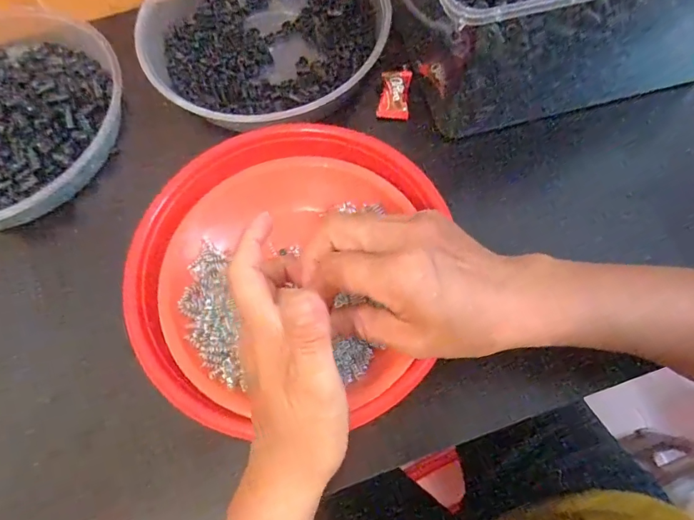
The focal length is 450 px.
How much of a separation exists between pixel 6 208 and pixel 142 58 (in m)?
0.172

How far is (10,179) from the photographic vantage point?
380 millimetres

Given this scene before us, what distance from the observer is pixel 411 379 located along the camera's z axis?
29.6 cm

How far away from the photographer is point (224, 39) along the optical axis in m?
0.449

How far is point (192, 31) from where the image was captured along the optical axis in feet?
1.476

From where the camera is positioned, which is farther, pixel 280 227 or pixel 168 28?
pixel 168 28

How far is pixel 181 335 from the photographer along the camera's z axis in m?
0.312

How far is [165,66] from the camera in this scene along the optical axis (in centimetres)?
42.5

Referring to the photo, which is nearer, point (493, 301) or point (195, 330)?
point (493, 301)

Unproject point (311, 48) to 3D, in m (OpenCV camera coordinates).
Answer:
(-0.034, -0.204, 0.435)

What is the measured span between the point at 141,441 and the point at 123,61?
14.28 inches

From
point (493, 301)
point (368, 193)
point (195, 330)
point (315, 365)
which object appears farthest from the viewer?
point (368, 193)

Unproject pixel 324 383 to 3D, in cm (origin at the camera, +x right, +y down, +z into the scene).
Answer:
(-1.0, 5.4, 19.7)

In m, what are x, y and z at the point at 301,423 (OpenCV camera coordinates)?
(-0.020, 0.071, 0.196)

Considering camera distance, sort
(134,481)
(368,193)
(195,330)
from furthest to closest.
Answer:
(134,481), (368,193), (195,330)

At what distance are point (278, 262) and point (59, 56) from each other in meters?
0.375

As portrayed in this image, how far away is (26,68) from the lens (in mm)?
437

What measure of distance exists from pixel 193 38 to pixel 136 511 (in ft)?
1.479

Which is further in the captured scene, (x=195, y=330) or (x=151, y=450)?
(x=151, y=450)

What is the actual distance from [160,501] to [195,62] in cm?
41.7

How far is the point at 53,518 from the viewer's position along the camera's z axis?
1.227 ft

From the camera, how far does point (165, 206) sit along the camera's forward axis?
1.162 ft

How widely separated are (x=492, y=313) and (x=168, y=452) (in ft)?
1.200
